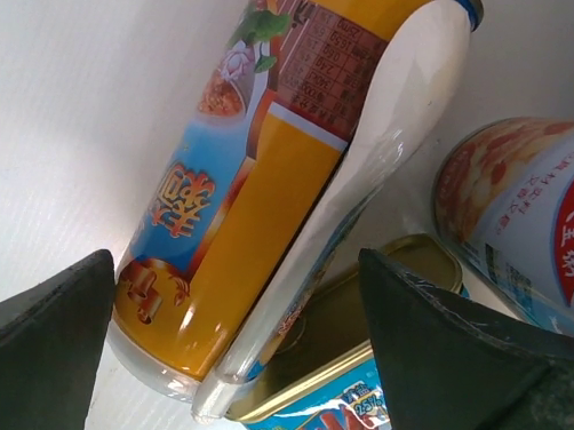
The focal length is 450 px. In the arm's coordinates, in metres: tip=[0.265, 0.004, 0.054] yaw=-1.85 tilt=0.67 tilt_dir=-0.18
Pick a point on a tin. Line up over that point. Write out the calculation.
Tin: at (268, 136)
Where the gripper would land: (235, 262)
Error right in the image ~ 0.012 m
Error up in the image ~ 0.043 m
Image right, in the arm's axes = (cos(yaw), sin(yaw)) = (cos(-1.85), sin(-1.85)) = (-0.276, -0.961)
Image up, in the arm's axes = (-sin(yaw), cos(yaw)) = (0.961, -0.276)
Move = error right * image right + error up * image up = 0.012 * (-0.276, -0.961) + 0.043 * (0.961, -0.276) = (0.038, -0.023) m
New position = tip + move = (0.265, 0.004) + (0.038, -0.023) = (0.303, -0.019) m
Distance to move = sqrt(0.038**2 + (-0.023)**2) = 0.044 m
Lined up before moving (within 0.02 m)? 0.044 >= 0.02, so no
